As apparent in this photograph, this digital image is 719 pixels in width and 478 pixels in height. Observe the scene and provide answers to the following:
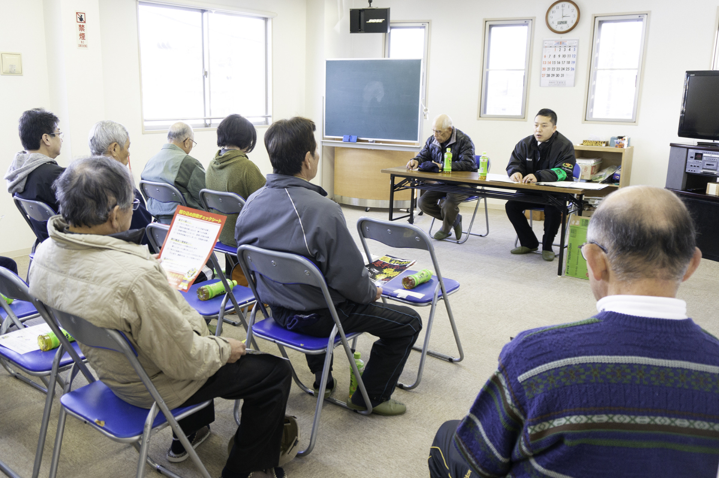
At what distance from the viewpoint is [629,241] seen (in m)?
0.95

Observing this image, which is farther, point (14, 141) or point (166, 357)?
point (14, 141)

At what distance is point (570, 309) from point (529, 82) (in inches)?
154

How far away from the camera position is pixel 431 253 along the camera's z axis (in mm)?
2504

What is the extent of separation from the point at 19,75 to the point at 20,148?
1.91 feet

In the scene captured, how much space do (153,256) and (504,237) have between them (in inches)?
182

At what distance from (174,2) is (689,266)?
566 centimetres

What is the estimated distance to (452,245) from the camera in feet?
17.5

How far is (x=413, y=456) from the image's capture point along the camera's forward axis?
212cm

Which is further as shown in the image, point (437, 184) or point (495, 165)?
point (495, 165)

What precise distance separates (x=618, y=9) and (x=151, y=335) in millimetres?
6426

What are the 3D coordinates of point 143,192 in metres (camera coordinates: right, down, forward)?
(-1.38, -0.30, 3.59)

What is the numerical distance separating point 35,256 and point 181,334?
0.49 m

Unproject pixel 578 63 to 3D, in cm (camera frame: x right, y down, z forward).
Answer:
(252, -202, 645)

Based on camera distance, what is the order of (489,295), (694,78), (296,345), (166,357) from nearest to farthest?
(166,357), (296,345), (489,295), (694,78)

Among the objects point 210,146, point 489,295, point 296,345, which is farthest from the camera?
point 210,146

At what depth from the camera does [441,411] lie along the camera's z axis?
2432 mm

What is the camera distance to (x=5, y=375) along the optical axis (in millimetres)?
2691

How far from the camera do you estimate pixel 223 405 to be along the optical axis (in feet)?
8.02

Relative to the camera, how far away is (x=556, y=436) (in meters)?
0.91

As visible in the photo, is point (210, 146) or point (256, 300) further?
point (210, 146)

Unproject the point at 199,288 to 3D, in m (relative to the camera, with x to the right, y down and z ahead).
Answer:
(-0.73, 0.23, 2.56)

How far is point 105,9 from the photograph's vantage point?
4980 mm
